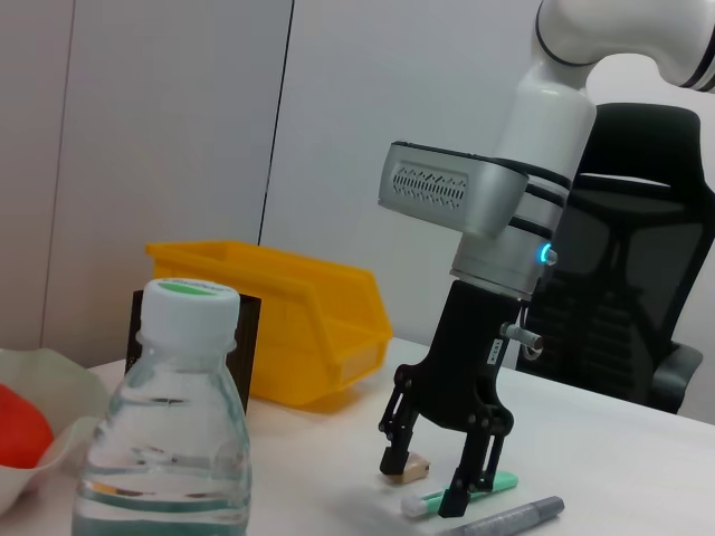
camera distance the eraser seen at (408, 467) minus the point at (501, 228) (millimetres) ... 112
camera distance the point at (637, 294) minus the point at (498, 179) (millimetres) ... 1304
camera distance the point at (650, 152) minus the point at (524, 276) (millimetres) ... 1282
the point at (209, 252) camera distance (millimetres) ... 728
the point at (202, 72) depth estimate (millimetres) ... 790
